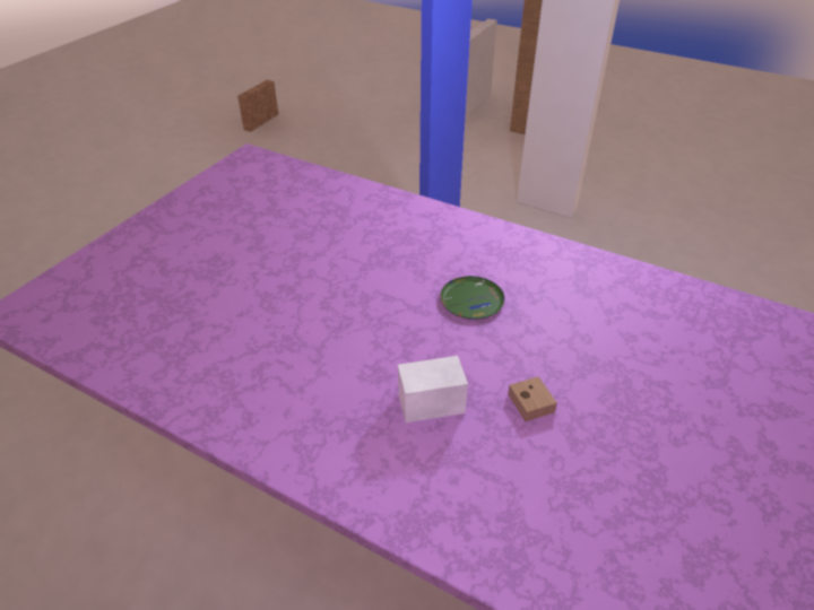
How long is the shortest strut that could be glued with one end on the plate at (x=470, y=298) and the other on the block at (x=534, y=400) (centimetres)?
19
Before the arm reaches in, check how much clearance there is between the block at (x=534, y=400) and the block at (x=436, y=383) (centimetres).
9
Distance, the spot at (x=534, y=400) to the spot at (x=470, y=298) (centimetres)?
31
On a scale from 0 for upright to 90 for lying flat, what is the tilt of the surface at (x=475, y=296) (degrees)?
90
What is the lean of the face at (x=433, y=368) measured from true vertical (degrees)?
90
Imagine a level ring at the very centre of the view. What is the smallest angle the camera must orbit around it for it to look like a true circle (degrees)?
48
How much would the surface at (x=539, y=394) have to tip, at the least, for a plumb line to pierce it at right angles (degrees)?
0
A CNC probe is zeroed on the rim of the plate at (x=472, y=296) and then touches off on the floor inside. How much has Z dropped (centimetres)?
1
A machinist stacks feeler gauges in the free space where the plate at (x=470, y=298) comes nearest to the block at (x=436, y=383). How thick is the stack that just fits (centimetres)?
17
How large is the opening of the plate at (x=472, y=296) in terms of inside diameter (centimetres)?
13
